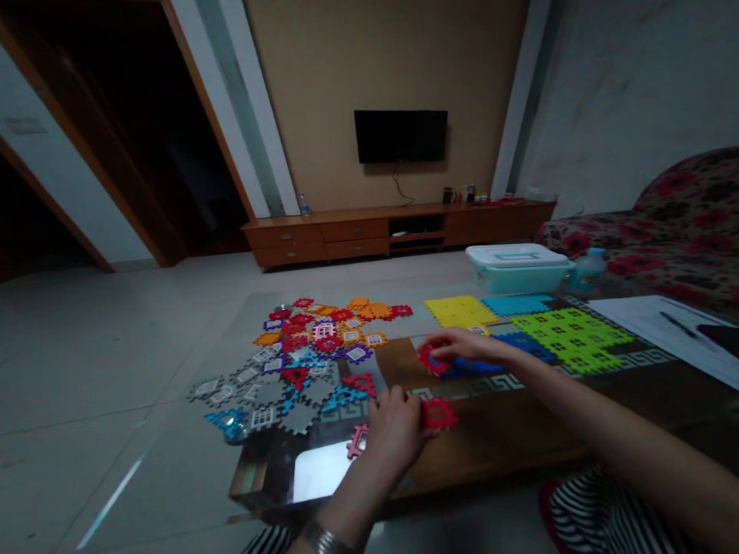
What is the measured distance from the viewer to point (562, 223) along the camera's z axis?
1186mm

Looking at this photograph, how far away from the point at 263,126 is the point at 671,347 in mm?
2291

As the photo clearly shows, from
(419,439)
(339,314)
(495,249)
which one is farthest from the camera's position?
(495,249)

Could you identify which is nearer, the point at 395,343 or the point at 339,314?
the point at 339,314

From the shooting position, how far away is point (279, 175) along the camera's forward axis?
6.079 feet

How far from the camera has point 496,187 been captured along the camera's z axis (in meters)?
2.346

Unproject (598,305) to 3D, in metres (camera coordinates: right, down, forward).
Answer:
(0.618, 0.103, 0.629)

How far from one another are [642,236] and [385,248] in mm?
1549

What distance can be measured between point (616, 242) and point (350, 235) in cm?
157.7

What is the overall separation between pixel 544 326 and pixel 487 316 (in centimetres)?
12.4

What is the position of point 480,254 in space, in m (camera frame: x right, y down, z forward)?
(0.342, -0.091, 0.734)

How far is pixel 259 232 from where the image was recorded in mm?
1733

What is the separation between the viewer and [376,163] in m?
2.004

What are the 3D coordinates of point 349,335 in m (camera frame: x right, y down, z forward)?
(-0.045, 0.180, 0.570)

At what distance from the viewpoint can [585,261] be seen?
63.2 cm

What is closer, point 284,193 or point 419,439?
point 419,439

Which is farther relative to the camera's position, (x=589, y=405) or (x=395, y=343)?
(x=395, y=343)

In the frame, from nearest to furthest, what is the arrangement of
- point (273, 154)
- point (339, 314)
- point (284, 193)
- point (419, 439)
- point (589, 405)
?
point (589, 405) < point (419, 439) < point (339, 314) < point (273, 154) < point (284, 193)

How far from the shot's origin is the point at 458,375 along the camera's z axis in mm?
452

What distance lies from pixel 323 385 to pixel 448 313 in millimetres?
367

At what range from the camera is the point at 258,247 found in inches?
70.32

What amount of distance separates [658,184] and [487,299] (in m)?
1.598

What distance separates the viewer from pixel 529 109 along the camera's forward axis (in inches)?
74.58
